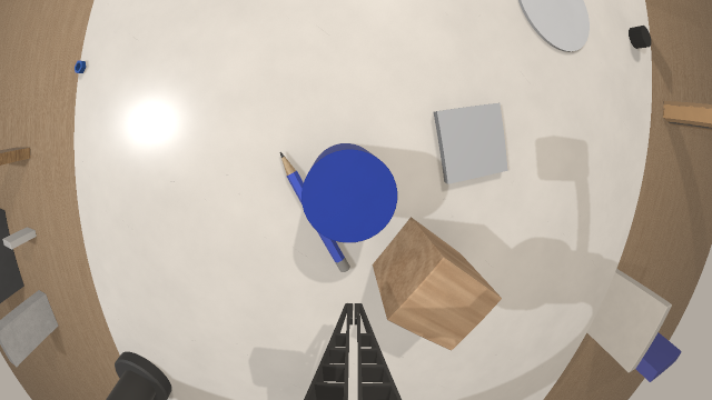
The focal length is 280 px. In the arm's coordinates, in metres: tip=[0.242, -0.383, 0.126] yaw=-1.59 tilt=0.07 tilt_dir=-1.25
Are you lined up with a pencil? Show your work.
Pencil: at (329, 245)
Where the gripper would land: (347, 255)
Gap right in the image ≈ -0.015 m
Gap up in the image ≈ 0.014 m
Image right, in the arm's axes = (cos(yaw), sin(yaw)) = (cos(-1.59), sin(-1.59)) = (-0.019, -1.000)
Image up, in the arm's axes = (-sin(yaw), cos(yaw)) = (1.000, -0.019)
Move = gap right · image right + gap up · image up = -0.015 · (-0.019, -1.000) + 0.014 · (1.000, -0.019) = (0.014, 0.015) m
New position = tip + move = (0.242, -0.383) + (0.014, 0.015) = (0.256, -0.368) m
Distance to move = √(0.014² + 0.015²) = 0.021 m
Lined up (within 0.02 m)? 0.021 ≥ 0.02, so no
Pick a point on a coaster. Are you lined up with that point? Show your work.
Coaster: at (559, 22)
Where the gripper would land: (347, 255)
Gap right in the image ≈ 0.205 m
Gap up in the image ≈ 0.230 m
Image right, in the arm's axes = (cos(yaw), sin(yaw)) = (cos(-1.59), sin(-1.59)) = (-0.019, -1.000)
Image up, in the arm's axes = (-sin(yaw), cos(yaw)) = (1.000, -0.019)
Move = gap right · image right + gap up · image up = 0.205 · (-0.019, -1.000) + 0.230 · (1.000, -0.019) = (0.226, -0.209) m
New position = tip + move = (0.242, -0.383) + (0.226, -0.209) = (0.468, -0.592) m
Distance to move = √(0.226² + (-0.209)²) = 0.308 m
Lined up (within 0.02 m)? 0.308 ≥ 0.02, so no
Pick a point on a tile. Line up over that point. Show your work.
Tile: at (471, 142)
Where the gripper would land: (347, 255)
Gap right in the image ≈ 0.097 m
Gap up in the image ≈ 0.098 m
Image right, in the arm's axes = (cos(yaw), sin(yaw)) = (cos(-1.59), sin(-1.59)) = (-0.019, -1.000)
Image up, in the arm's axes = (-sin(yaw), cos(yaw)) = (1.000, -0.019)
Move = gap right · image right + gap up · image up = 0.097 · (-0.019, -1.000) + 0.098 · (1.000, -0.019) = (0.096, -0.099) m
New position = tip + move = (0.242, -0.383) + (0.096, -0.099) = (0.338, -0.482) m
Distance to move = √(0.096² + (-0.099)²) = 0.138 m
Lined up already (within 0.02 m)? 0.138 ≥ 0.02, so no
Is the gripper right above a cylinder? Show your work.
Cylinder: at (348, 193)
Where the gripper would land: (347, 255)
Gap right in the image ≈ -0.002 m
Gap up in the image ≈ 0.069 m
Image right, in the arm's axes = (cos(yaw), sin(yaw)) = (cos(-1.59), sin(-1.59)) = (-0.019, -1.000)
Image up, in the arm's axes = (-sin(yaw), cos(yaw)) = (1.000, -0.019)
Move = gap right · image right + gap up · image up = -0.002 · (-0.019, -1.000) + 0.069 · (1.000, -0.019) = (0.069, 0.001) m
New position = tip + move = (0.242, -0.383) + (0.069, 0.001) = (0.311, -0.382) m
Distance to move = √(0.069² + 0.001²) = 0.069 m
Lined up (within 0.02 m)? 0.069 ≥ 0.02, so no
